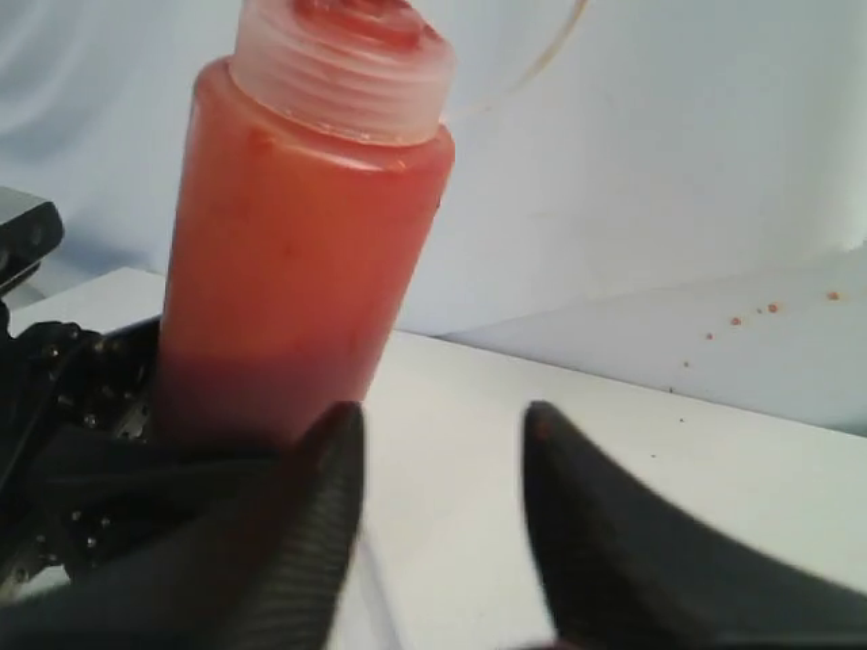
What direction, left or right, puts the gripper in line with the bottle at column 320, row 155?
left

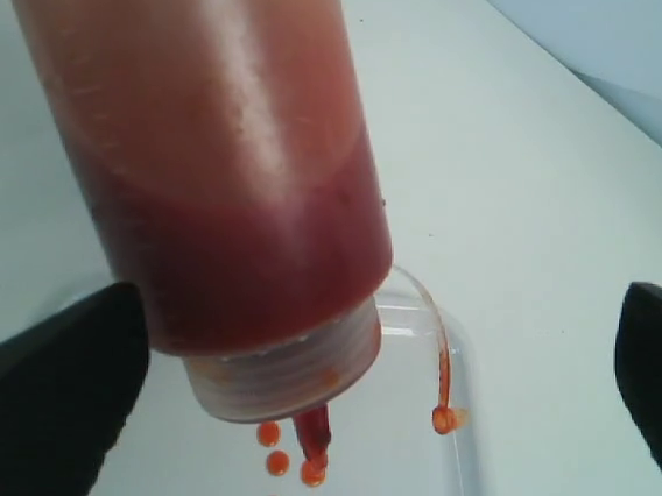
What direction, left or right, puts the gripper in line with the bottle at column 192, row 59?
left

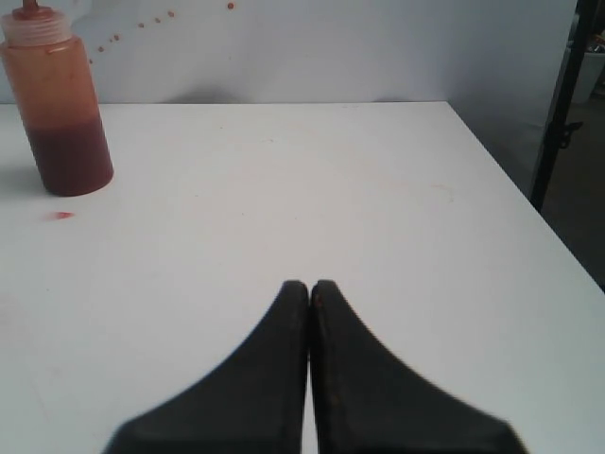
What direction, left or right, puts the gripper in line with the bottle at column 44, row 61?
left

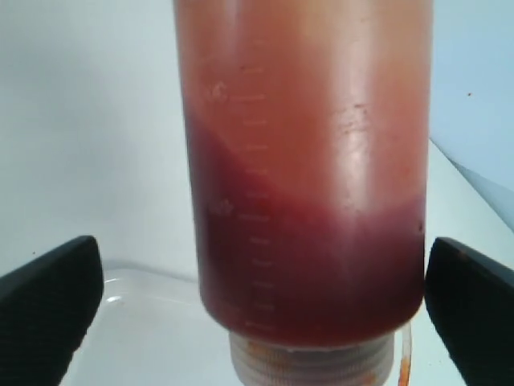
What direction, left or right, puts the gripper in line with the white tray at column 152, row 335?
left

